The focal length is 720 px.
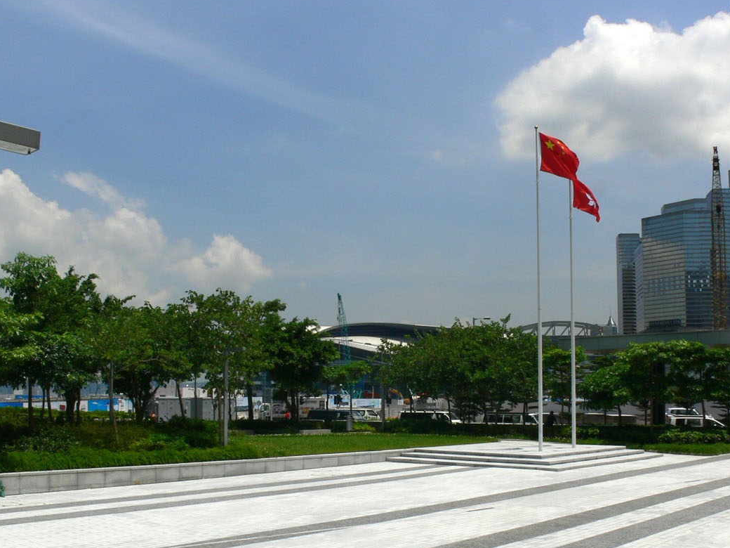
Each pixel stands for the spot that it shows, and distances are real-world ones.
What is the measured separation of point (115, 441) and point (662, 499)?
53.1ft

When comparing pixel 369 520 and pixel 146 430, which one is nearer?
pixel 369 520

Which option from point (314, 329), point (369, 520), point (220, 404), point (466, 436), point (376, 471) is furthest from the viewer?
point (314, 329)

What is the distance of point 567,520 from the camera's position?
42.0 ft

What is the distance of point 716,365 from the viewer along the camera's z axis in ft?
104

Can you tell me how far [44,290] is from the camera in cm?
2564

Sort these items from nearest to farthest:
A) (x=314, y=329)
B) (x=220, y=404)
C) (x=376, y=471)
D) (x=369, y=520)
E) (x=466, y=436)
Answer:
(x=369, y=520) < (x=376, y=471) < (x=220, y=404) < (x=466, y=436) < (x=314, y=329)

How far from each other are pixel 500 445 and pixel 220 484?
1379 cm

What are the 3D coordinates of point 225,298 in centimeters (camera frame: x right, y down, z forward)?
(-475, 88, 2523)

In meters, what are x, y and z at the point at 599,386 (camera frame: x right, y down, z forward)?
(11.24, 5.40, 33.56)

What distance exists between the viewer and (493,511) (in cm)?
1401

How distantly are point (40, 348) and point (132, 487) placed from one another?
5.63 m

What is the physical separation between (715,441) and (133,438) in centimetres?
2460

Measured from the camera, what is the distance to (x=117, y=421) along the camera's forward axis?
30.5 meters

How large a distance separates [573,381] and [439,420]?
18049 millimetres

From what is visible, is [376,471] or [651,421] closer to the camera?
[376,471]

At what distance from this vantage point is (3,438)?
71.5 ft

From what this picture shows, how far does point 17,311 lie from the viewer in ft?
79.7

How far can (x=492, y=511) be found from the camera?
14010 mm

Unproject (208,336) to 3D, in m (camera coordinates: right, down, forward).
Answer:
(-5.31, 2.17, 25.04)

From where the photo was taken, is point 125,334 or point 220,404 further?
point 220,404

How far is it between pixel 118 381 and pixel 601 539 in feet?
90.7

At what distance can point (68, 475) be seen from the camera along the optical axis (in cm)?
1826
